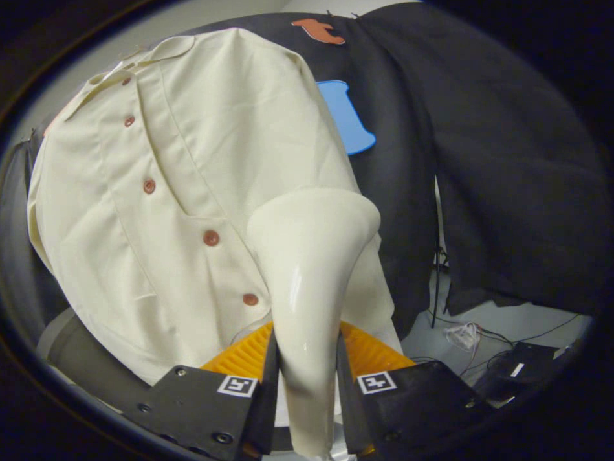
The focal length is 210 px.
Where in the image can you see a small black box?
(521, 370)

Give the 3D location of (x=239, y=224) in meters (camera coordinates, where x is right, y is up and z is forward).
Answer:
(-0.059, 0.006, 0.179)

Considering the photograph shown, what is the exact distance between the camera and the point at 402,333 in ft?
3.48

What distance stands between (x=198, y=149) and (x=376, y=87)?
28.05 inches

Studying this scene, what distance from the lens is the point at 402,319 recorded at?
997 mm

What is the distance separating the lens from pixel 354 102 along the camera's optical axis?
0.59m

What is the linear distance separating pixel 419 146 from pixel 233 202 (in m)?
0.74

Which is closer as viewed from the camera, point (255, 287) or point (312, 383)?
point (312, 383)

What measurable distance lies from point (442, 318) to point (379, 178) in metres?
1.17

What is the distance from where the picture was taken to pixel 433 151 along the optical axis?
2.259 ft

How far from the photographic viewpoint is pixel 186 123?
0.16 m

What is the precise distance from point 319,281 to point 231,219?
0.11 metres

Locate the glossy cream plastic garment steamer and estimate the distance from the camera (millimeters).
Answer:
[308,269], 111 millimeters

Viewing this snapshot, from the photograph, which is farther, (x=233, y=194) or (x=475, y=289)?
(x=475, y=289)

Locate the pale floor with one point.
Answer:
(427, 342)

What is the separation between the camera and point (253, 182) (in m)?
0.19

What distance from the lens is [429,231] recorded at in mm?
830

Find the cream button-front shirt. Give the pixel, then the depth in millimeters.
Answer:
(182,191), 165 millimeters

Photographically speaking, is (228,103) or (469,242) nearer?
(228,103)

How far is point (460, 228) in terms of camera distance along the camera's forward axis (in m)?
0.80

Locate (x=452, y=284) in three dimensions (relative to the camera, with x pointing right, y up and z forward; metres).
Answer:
(0.868, -0.359, 1.008)
